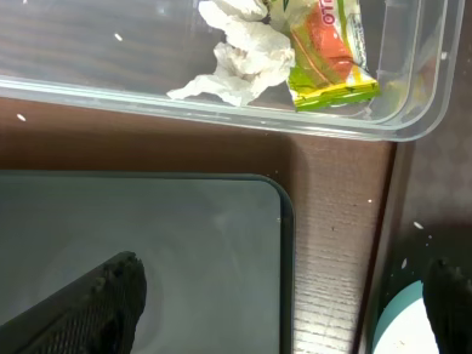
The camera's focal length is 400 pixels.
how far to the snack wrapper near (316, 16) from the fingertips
Around 18.7 centimeters to the snack wrapper near (316, 16).

